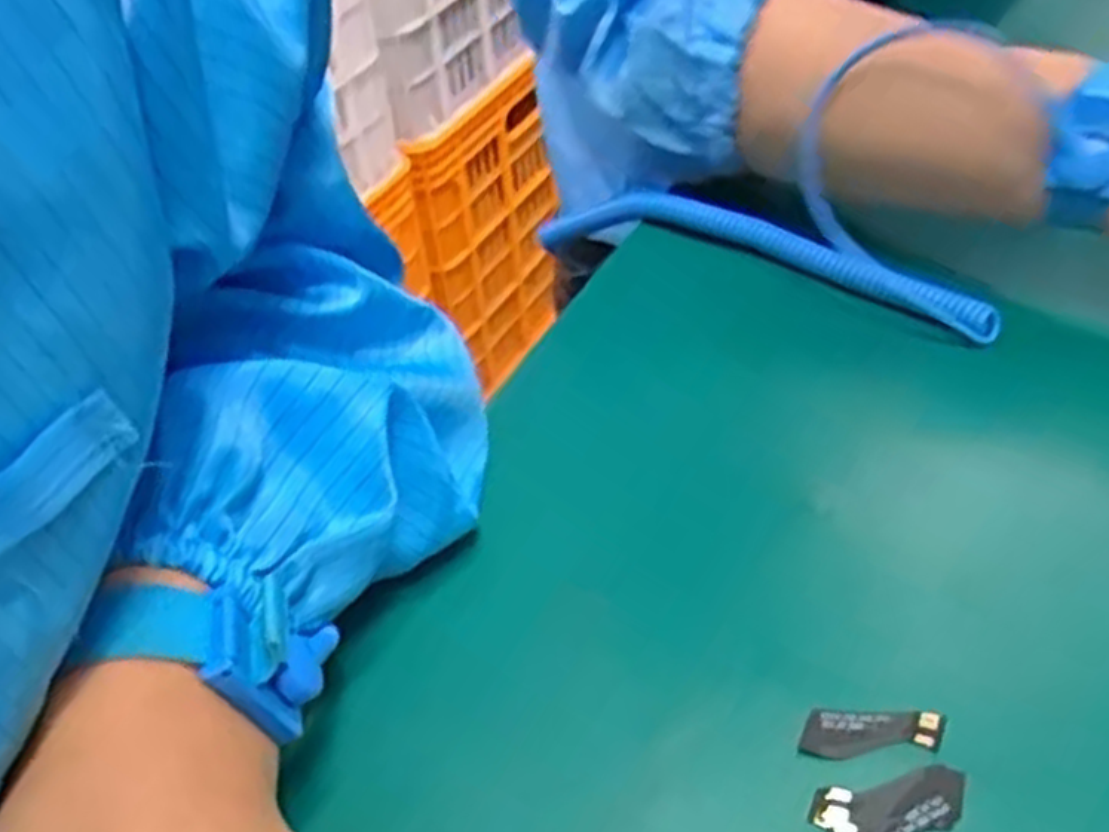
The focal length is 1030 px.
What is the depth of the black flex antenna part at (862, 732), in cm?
27.1
